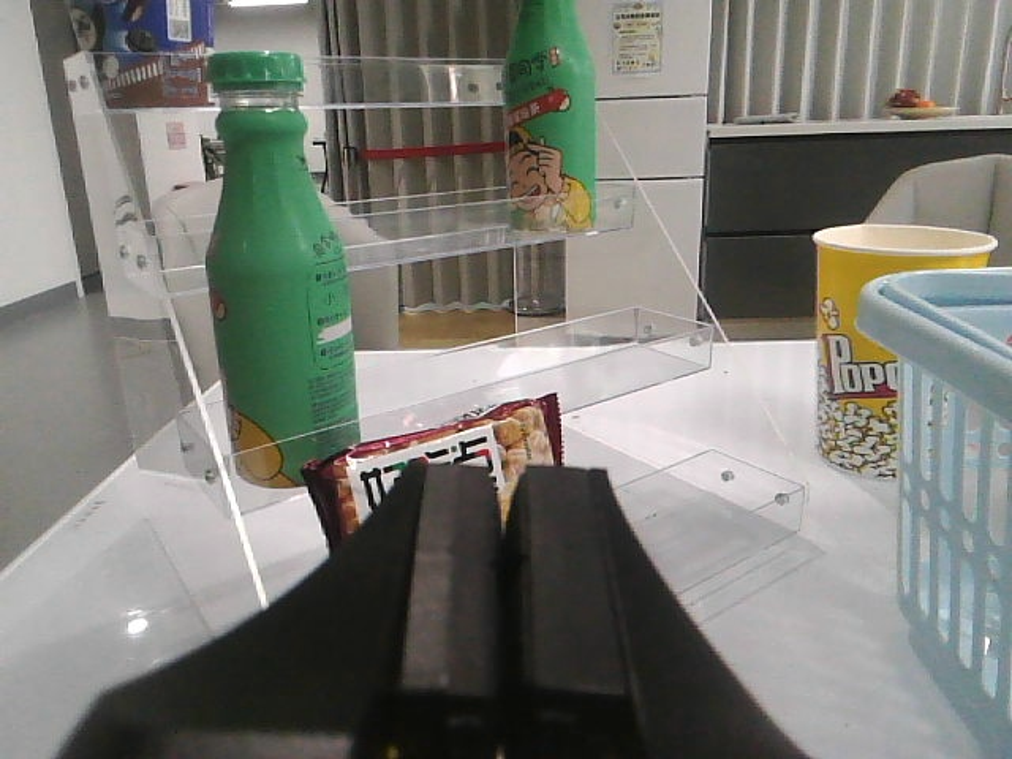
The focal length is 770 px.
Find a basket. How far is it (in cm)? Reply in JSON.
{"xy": [943, 320], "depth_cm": 32.3}
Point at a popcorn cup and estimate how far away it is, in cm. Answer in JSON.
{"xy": [856, 430], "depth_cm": 58.6}
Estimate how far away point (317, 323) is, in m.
0.371
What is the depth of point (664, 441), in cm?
67.2
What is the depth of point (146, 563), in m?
0.514
